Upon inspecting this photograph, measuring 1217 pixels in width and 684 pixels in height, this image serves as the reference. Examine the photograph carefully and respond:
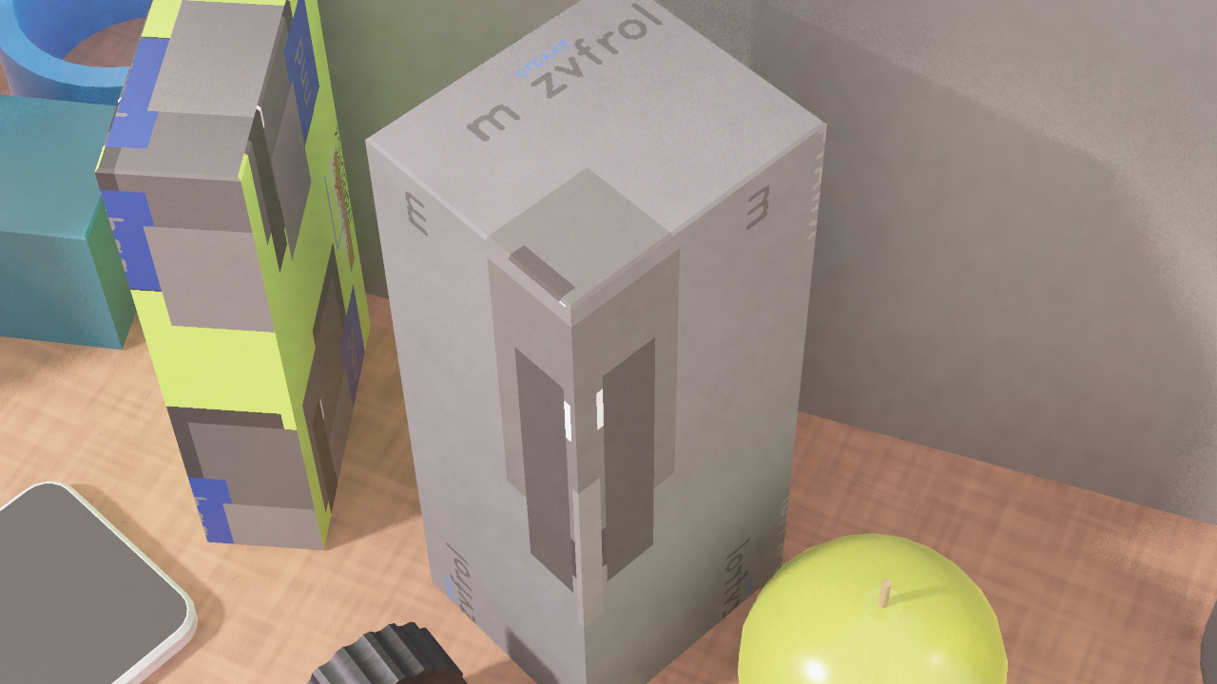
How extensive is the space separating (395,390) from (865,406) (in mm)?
148

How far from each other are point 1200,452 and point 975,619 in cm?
10.6

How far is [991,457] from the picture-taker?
0.64m

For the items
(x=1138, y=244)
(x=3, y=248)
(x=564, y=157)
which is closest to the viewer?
(x=564, y=157)

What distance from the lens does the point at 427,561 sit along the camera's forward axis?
618 millimetres

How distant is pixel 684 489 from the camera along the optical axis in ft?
1.73

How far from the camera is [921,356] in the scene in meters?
0.61

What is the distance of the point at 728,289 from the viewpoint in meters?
0.48

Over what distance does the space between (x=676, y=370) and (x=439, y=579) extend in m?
0.15

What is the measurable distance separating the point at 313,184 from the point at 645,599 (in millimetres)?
146

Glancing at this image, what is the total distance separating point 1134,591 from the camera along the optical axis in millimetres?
609

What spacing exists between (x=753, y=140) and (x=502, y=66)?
0.06 meters

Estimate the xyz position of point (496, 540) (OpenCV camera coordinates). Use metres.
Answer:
(-0.030, 0.052, 0.548)

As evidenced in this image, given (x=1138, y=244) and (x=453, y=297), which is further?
(x=1138, y=244)

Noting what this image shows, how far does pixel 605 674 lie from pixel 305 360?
0.12 m

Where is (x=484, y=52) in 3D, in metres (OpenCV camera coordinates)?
(-0.034, -0.080, 0.573)

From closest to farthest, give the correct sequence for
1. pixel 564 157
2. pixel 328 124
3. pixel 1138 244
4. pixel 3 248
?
pixel 564 157, pixel 1138 244, pixel 328 124, pixel 3 248

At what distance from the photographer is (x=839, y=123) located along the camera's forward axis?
54.7cm

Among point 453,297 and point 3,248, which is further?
point 3,248

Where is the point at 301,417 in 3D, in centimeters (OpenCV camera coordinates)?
(-8.5, 2.1, 57.6)

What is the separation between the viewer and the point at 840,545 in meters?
0.55

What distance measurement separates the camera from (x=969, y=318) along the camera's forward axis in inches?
23.18
